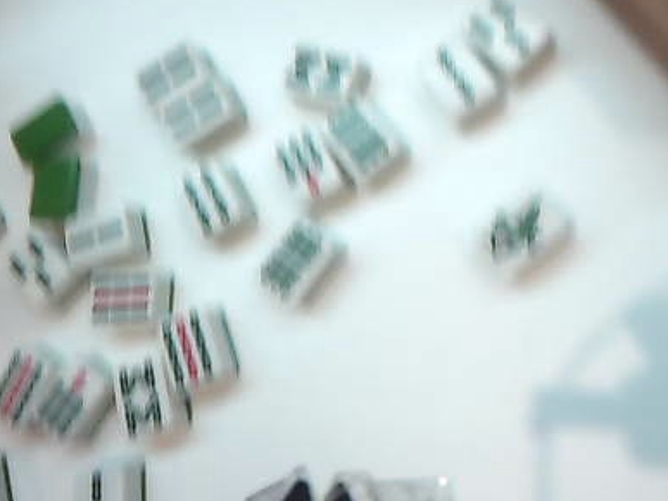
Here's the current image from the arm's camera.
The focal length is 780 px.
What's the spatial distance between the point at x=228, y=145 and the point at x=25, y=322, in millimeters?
Around 174 mm.
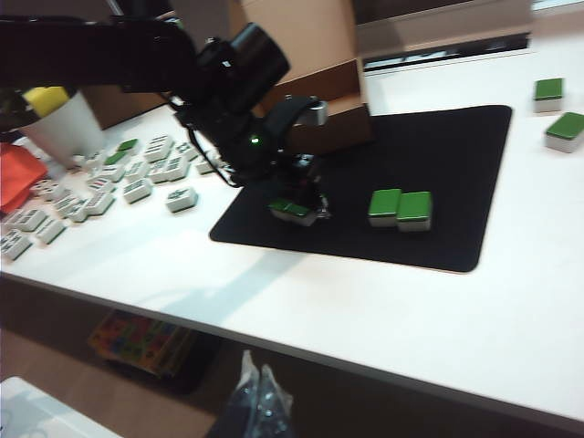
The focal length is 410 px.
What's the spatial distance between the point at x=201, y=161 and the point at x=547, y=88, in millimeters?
Around 533 mm.
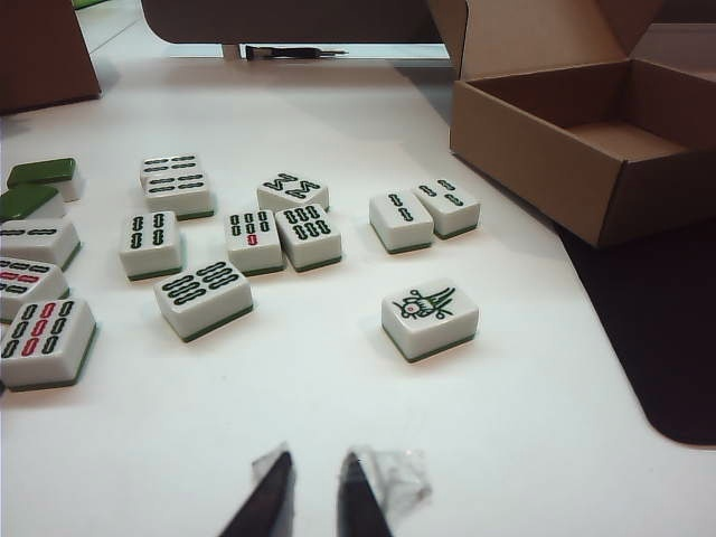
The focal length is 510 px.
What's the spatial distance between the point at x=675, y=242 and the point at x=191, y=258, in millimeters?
Around 326 mm.
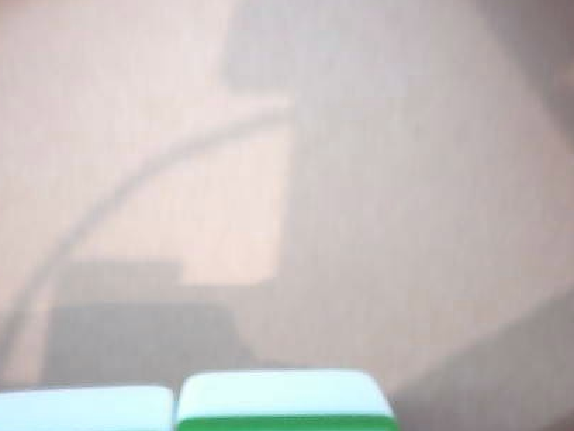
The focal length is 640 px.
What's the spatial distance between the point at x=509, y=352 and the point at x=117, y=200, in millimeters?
Around 101 mm.
